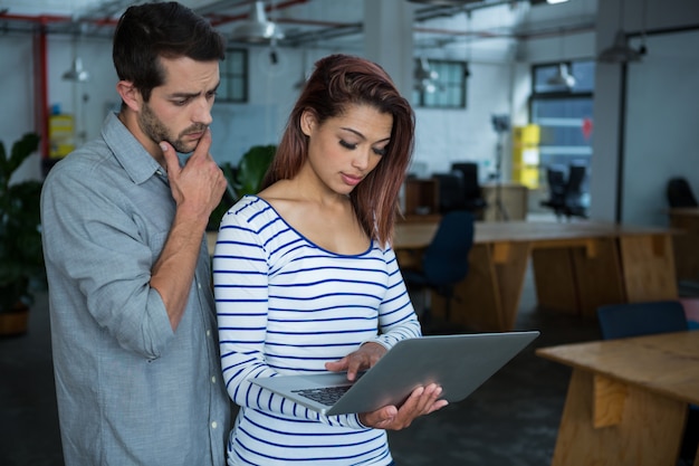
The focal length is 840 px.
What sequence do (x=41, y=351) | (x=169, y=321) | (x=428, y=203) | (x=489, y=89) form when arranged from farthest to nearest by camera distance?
(x=489, y=89)
(x=428, y=203)
(x=41, y=351)
(x=169, y=321)

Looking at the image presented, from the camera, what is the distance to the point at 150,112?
1.50 m

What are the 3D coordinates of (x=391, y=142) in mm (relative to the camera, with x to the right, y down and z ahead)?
(85, -183, 1700)

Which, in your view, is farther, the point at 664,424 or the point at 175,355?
the point at 664,424

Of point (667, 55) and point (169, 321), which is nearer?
point (169, 321)

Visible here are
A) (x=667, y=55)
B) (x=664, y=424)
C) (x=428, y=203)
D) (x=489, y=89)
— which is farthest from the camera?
(x=489, y=89)

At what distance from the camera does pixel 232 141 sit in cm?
1180

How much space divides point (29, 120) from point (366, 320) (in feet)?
43.1

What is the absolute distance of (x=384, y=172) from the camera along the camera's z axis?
1.74 meters

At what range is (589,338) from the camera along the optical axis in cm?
627

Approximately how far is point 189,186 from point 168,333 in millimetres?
273

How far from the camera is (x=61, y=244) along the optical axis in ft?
4.62

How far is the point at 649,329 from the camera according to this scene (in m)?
3.30

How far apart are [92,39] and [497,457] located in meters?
11.3

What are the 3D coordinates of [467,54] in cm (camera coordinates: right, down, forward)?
(191, -290, 1361)

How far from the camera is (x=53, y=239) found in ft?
4.68

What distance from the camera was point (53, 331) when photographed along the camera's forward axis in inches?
60.2

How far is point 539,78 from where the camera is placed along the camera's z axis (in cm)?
1554

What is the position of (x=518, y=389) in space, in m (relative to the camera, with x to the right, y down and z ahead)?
(1.01, 0.93, 5.00)

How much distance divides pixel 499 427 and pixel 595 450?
1.47 metres

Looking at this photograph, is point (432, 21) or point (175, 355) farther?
point (432, 21)

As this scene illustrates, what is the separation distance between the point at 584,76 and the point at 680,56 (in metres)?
6.15

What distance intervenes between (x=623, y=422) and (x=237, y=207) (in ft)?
6.07
